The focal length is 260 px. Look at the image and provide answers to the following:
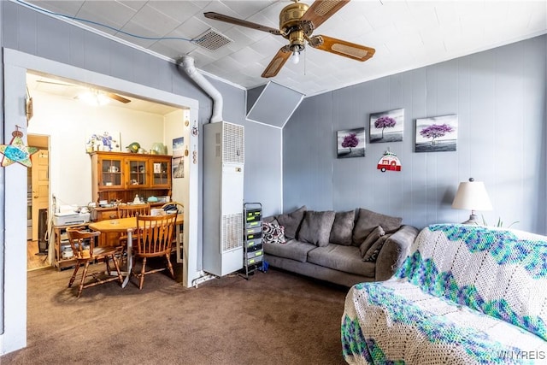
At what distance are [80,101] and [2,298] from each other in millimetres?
3423

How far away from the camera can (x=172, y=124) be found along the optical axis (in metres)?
5.39

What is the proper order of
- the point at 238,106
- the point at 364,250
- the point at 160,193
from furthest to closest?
the point at 160,193 → the point at 238,106 → the point at 364,250

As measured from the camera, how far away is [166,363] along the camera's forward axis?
1.84m

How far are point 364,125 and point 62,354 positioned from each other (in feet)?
13.0

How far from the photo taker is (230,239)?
3.28 meters

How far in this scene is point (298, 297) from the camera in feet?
9.34

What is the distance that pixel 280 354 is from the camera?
1.93 metres

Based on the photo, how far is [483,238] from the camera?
177cm

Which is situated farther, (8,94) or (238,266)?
(238,266)

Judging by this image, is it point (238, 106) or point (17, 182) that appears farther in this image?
point (238, 106)

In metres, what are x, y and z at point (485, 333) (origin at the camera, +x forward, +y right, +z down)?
(1.35, 1.11, 0.79)

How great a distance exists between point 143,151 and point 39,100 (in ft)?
5.44

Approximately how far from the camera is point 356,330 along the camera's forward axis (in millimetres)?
1661

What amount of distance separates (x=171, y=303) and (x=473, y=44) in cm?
422

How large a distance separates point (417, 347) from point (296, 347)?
98cm

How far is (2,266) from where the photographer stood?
1952 mm

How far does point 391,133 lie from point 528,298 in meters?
2.37

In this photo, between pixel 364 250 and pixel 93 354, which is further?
pixel 364 250

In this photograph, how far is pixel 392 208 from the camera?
344 cm

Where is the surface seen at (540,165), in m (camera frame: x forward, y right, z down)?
(2.54, 2.63, -0.17)

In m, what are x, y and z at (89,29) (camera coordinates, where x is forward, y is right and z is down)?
(2.35, -1.68, -1.40)

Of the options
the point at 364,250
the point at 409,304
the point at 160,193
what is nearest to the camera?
the point at 409,304
